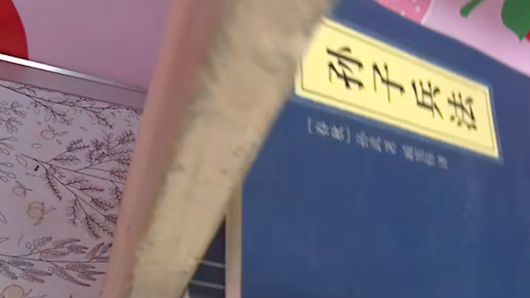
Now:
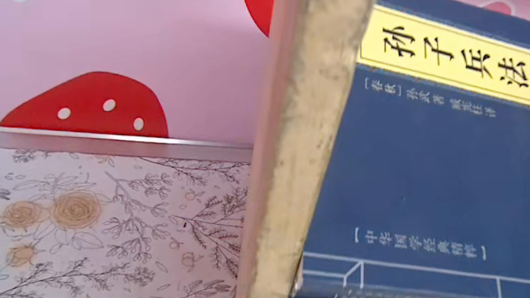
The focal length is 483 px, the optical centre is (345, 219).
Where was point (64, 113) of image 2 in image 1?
out of view
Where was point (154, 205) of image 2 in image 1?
out of view
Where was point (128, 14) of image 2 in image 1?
out of view
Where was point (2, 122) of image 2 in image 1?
out of view
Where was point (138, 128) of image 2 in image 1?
out of view
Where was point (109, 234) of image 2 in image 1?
out of view
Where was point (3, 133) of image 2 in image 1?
out of view
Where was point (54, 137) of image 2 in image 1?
out of view
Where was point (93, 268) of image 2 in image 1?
out of view
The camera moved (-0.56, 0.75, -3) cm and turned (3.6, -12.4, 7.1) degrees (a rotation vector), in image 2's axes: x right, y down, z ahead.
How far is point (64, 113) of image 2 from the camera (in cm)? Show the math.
In image 1: out of view, so can't triangulate
Depth ≈ 47.9 cm
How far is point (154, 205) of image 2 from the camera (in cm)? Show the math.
In image 1: out of view, so can't triangulate
Depth ≈ 45.1 cm
